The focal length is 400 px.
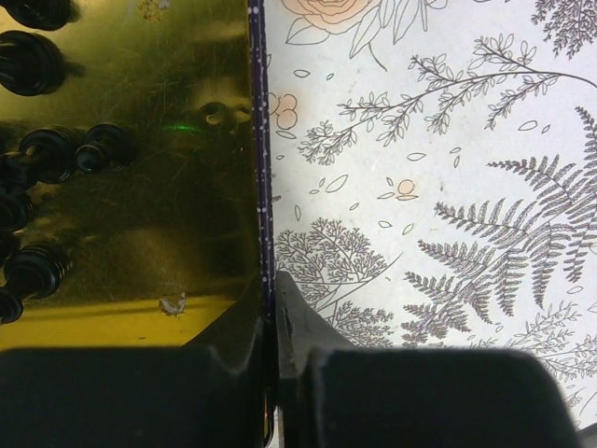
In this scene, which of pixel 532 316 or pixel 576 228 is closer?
pixel 576 228

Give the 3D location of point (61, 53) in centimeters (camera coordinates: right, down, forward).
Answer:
(-7.8, -5.6, 12.8)

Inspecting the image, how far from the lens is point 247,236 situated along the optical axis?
0.161 meters

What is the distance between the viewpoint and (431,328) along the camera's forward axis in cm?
22.4

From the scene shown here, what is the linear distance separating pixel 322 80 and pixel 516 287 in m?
0.155

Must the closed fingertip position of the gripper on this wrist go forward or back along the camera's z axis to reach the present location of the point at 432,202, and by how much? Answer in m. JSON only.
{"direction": "forward", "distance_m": 0.039}

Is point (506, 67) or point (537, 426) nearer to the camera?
point (537, 426)

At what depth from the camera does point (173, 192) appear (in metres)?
0.151

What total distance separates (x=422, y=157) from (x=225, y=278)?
99 mm

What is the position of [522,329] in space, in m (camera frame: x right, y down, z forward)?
(0.129, 0.061, 0.238)

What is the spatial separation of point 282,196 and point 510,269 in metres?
0.131

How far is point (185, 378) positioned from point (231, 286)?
13.8 centimetres

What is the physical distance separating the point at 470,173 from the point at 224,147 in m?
0.111

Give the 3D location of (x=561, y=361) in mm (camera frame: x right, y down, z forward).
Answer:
(164, 86, 258)

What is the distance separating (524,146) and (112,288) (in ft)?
0.621

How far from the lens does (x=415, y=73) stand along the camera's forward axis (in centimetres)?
16.1

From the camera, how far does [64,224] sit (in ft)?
0.488

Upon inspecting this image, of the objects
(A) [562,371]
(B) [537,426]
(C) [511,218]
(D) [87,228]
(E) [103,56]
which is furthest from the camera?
(A) [562,371]

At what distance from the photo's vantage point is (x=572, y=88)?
0.581ft

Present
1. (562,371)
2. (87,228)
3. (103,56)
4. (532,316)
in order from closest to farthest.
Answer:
(103,56), (87,228), (532,316), (562,371)

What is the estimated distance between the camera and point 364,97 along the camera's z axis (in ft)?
0.527

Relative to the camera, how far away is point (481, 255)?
0.208 meters

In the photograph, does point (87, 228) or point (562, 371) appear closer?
point (87, 228)

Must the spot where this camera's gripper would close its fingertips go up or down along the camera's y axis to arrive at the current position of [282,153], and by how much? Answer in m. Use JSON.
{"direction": "up", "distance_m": 0.049}

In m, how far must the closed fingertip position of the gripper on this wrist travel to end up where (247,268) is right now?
0.021

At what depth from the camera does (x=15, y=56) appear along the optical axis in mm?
119

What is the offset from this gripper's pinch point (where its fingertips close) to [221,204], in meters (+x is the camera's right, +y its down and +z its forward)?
(-0.021, -0.027, 0.006)
